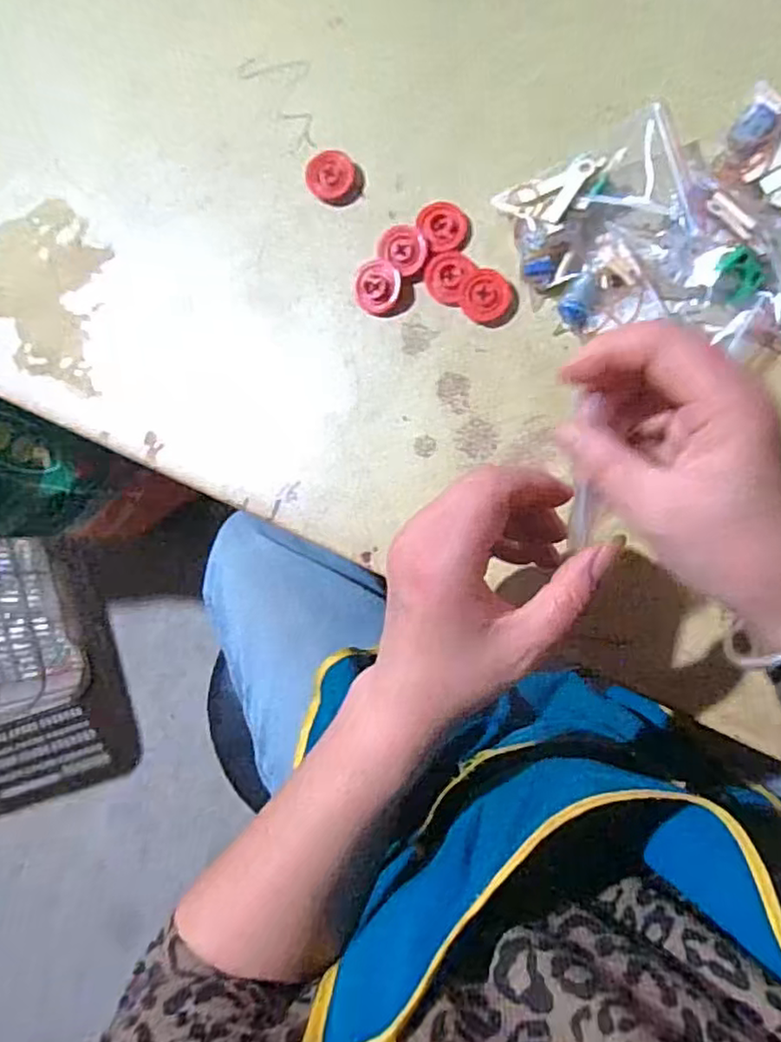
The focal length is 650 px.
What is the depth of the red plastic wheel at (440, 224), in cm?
41.8
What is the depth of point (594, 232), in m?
0.382
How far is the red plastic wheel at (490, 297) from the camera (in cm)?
41.1
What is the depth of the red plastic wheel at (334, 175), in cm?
42.9
